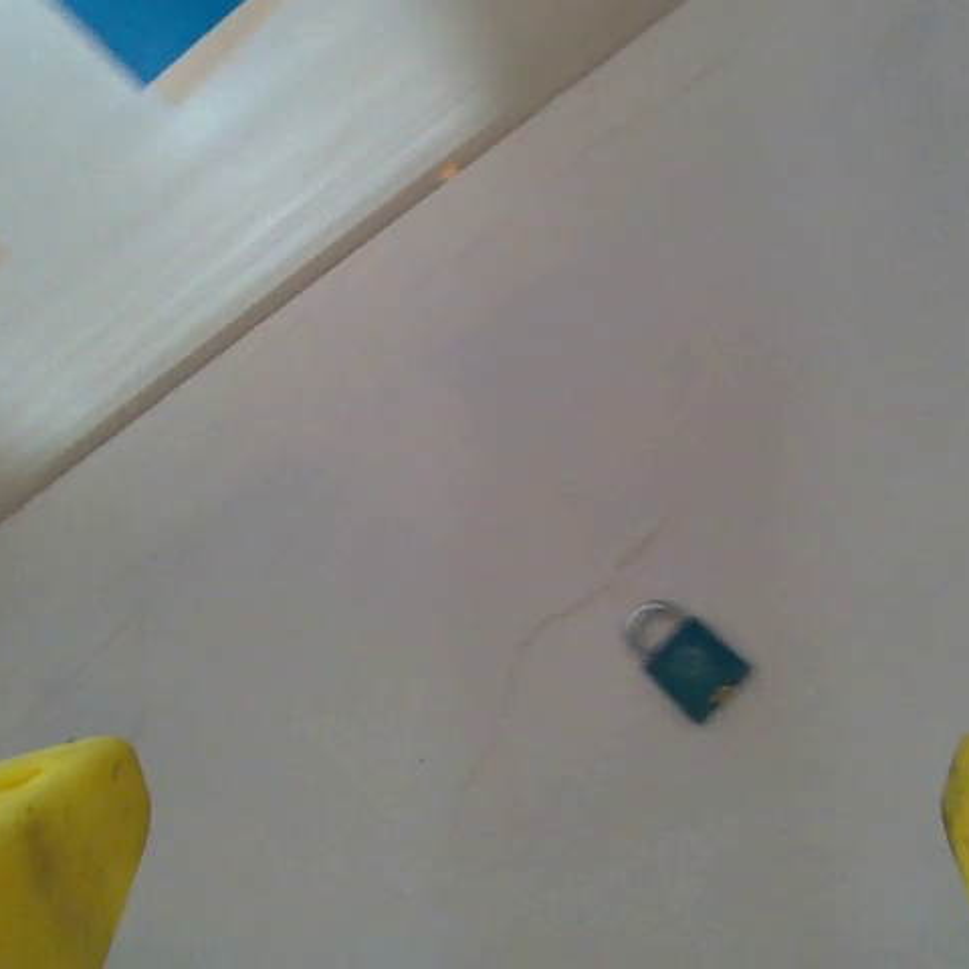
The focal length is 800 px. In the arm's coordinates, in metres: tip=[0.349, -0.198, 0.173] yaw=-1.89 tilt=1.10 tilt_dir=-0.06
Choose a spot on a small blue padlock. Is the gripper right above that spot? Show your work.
Small blue padlock: pixel (693, 665)
Spot straight below the gripper: (817, 907)
Offset right in the image ≈ -0.023 m
Offset up in the image ≈ 0.068 m
Image right, in the arm's axes = (cos(yaw), sin(yaw)) = (cos(-1.89), sin(-1.89)) = (-0.314, -0.949)
Image up, in the arm's axes = (-sin(yaw), cos(yaw)) = (0.949, -0.314)
Move = offset right × image right + offset up × image up = -0.023 × (-0.314, -0.949) + 0.068 × (0.949, -0.314) = (0.072, 0.000) m
Target = tip + move = (0.349, -0.198) + (0.072, 0.000) = (0.421, -0.198) m
Length of the move = √(0.072² + 0.000²) = 0.072 m
Lined up (within 0.02 m)? 0.072 ≥ 0.02, so no
